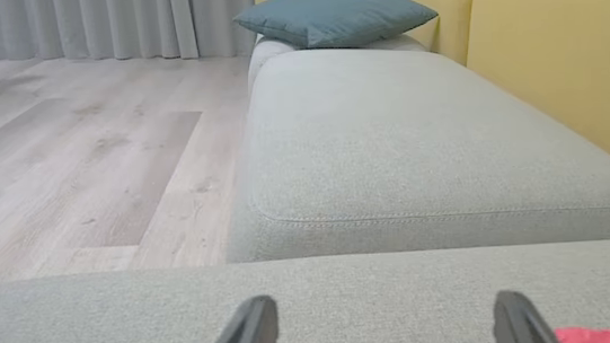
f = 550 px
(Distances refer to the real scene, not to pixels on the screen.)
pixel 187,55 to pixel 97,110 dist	1.32 m.
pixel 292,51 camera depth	1.65 m.
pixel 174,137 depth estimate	2.15 m.
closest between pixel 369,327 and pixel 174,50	Pixel 369,327.
